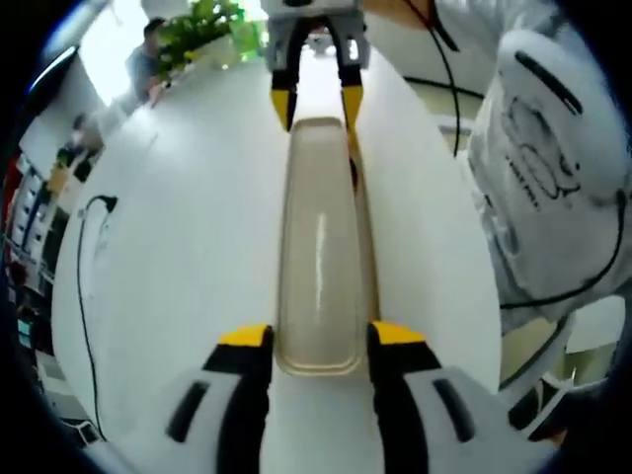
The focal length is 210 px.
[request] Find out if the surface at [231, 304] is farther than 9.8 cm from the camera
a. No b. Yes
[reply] b
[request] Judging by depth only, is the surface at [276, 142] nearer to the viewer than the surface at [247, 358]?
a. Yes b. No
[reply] b
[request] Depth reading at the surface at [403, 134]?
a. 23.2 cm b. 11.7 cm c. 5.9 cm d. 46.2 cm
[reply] a
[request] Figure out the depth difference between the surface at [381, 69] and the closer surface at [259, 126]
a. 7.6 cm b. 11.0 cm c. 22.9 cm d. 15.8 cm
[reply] a
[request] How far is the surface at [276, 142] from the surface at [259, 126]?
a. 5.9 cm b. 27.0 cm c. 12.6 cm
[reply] a
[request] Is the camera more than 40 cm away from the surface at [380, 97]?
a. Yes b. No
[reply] b
